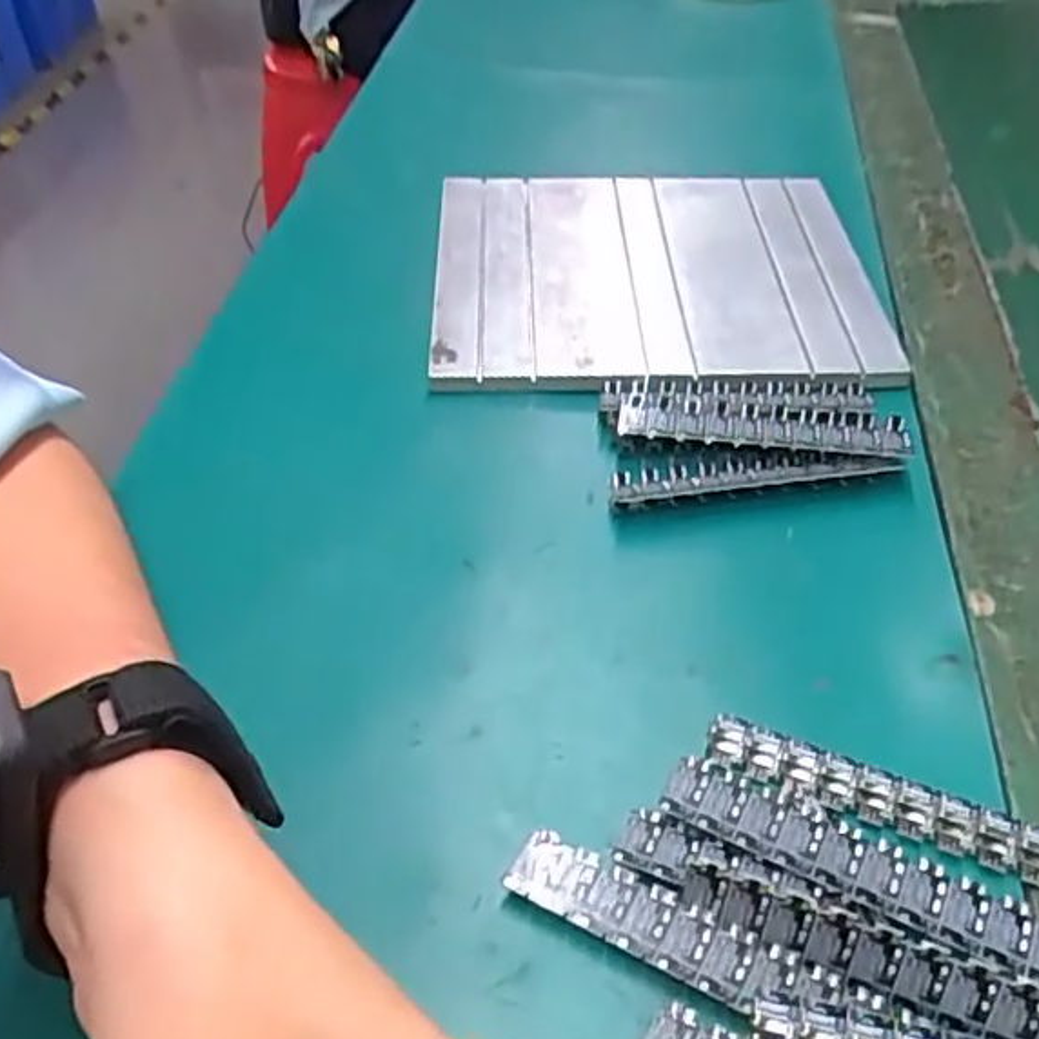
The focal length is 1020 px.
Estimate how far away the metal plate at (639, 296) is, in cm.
47.0
